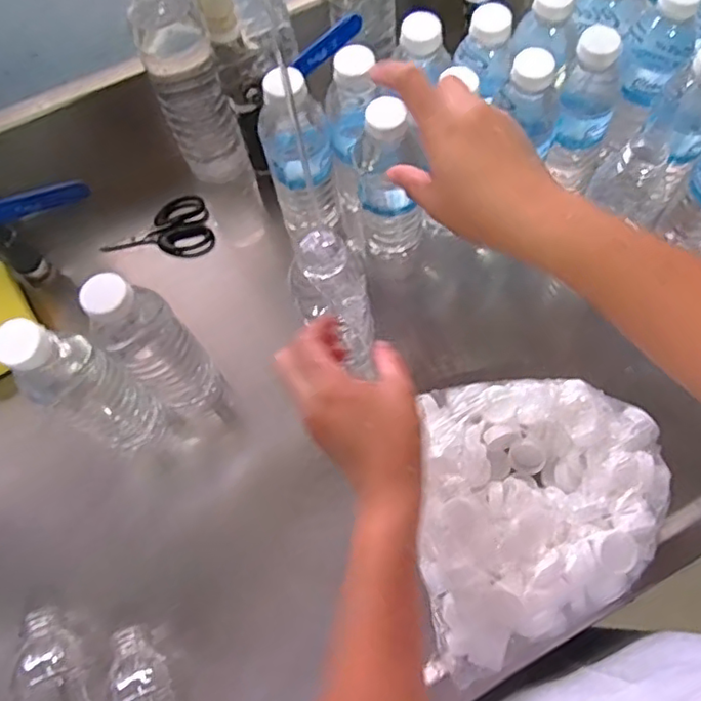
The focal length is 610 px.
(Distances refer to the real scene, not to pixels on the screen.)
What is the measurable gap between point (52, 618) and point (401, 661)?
0.984ft

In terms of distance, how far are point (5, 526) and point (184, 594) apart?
0.169 meters

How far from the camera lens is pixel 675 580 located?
1.103 metres

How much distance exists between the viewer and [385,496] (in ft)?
1.223

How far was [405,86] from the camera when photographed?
0.379 metres

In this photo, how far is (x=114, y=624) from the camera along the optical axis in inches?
19.78

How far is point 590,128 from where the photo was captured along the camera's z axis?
0.522 m

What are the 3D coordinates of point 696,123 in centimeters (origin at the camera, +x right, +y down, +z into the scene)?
(28.7, -18.7, 49.2)

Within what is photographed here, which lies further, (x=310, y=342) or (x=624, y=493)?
(x=624, y=493)

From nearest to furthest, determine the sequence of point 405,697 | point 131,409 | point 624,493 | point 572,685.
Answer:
point 405,697 < point 572,685 < point 624,493 < point 131,409

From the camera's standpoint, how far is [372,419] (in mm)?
380

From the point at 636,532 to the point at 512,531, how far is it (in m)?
0.095

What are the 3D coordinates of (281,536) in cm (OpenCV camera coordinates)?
(-5.9, 16.3, 52.6)

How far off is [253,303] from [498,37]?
41.6 centimetres

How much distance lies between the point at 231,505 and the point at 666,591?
0.955 meters

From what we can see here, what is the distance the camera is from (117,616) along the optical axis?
50.8 centimetres

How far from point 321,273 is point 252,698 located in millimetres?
338

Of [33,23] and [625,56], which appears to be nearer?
[625,56]

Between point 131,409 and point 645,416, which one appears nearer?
point 645,416

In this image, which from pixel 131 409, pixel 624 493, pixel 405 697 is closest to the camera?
pixel 405 697

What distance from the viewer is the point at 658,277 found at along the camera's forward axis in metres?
0.334

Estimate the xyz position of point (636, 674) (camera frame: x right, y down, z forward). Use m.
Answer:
(0.171, 0.193, 0.336)

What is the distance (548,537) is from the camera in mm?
435
